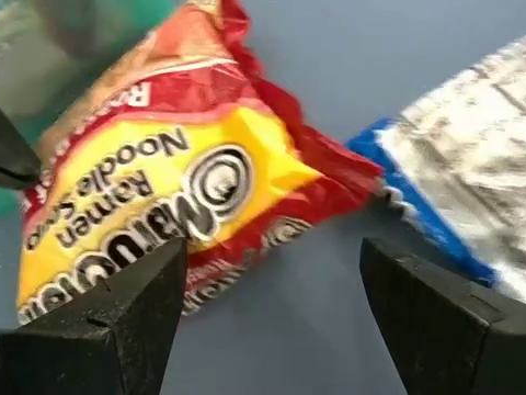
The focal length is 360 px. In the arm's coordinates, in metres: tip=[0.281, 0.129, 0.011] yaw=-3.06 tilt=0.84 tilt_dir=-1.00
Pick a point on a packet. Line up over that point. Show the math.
Packet: at (153, 187)
Where the gripper would land: (307, 269)
Error right in the image ≈ -0.031 m
Error up in the image ≈ 0.020 m
Image right, in the arm's axes = (cos(yaw), sin(yaw)) = (cos(-3.06), sin(-3.06)) = (-0.997, -0.082)
Image up, in the arm's axes = (-sin(yaw), cos(yaw)) = (0.082, -0.997)
Move = error right · image right + error up · image up = -0.031 · (-0.997, -0.082) + 0.020 · (0.082, -0.997) = (0.033, -0.017) m
Goal = tip + move = (0.281, 0.129) + (0.033, -0.017) = (0.314, 0.112) m
Distance to move = √(0.033² + (-0.017)²) = 0.037 m
Already lined up (within 0.02 m)? 0.037 ≥ 0.02, so no
